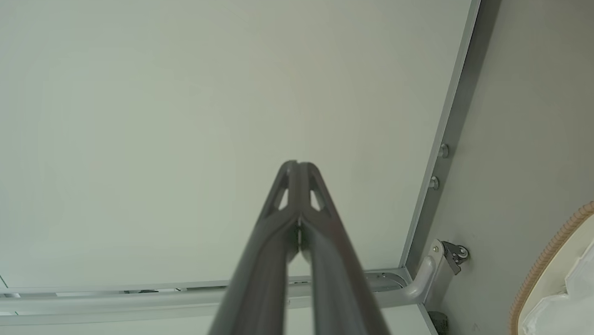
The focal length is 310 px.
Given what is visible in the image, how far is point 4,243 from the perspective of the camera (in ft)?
2.493

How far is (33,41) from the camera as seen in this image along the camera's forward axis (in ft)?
1.740

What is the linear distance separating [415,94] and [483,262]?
40.9 centimetres

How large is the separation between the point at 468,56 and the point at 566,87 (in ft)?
0.866

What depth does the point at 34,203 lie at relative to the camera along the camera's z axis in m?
0.705

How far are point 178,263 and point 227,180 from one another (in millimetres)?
312

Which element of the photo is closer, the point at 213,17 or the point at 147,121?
the point at 213,17

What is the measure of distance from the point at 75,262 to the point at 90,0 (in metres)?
0.683

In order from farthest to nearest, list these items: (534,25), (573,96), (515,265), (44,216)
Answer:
(44,216), (515,265), (534,25), (573,96)

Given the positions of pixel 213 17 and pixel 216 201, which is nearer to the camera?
pixel 213 17

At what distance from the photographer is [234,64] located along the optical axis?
601 mm

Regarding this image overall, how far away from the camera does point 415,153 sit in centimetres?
75.6

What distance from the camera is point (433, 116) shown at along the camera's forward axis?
27.83 inches

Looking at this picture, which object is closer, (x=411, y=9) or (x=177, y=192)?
(x=411, y=9)

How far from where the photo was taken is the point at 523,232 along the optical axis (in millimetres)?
593

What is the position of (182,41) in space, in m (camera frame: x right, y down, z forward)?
(-0.221, -0.242, 0.567)

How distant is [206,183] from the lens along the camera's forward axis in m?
0.737

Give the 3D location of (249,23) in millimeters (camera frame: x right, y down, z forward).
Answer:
(-91, -274, 563)

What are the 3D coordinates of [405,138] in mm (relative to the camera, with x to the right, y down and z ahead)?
(257, -70, 730)

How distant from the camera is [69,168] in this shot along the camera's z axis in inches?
26.42

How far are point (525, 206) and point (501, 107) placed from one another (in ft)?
0.660

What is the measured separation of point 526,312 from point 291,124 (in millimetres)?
507

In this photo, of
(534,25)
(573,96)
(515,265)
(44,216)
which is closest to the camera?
(573,96)
